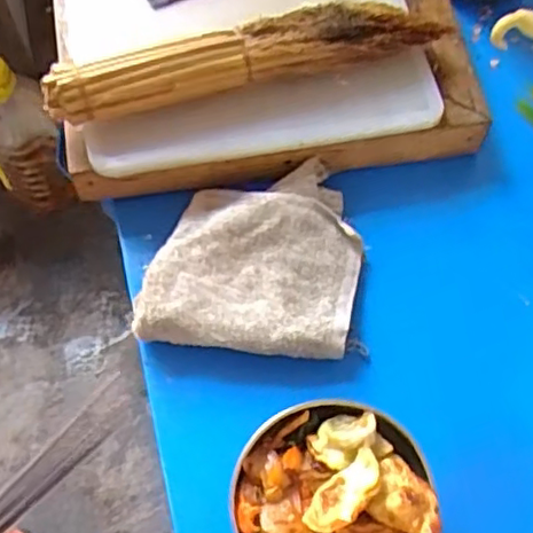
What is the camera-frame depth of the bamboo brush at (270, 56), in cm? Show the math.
Opposite edges: (43, 105), (435, 22)
True size across the view ≈ 35.3 cm
Apparent size = sqrt((435 - 43)^2 + (105 - 22)^2) = 401 px
Focal length ≈ 710 px
Distance = focal length * true size / apparent size = 710 * 35.3 / 401 = 62.5 cm
